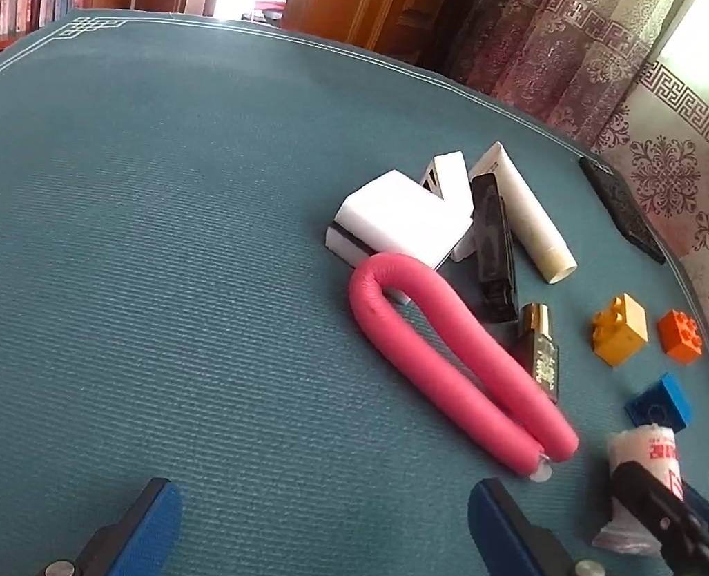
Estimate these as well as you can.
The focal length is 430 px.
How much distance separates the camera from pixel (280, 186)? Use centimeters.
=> 21.3 cm
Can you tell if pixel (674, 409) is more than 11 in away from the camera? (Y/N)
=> N
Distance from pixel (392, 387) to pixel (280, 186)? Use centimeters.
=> 11.9 cm
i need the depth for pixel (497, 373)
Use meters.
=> 0.151 m
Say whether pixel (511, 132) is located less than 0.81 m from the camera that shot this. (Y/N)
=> Y
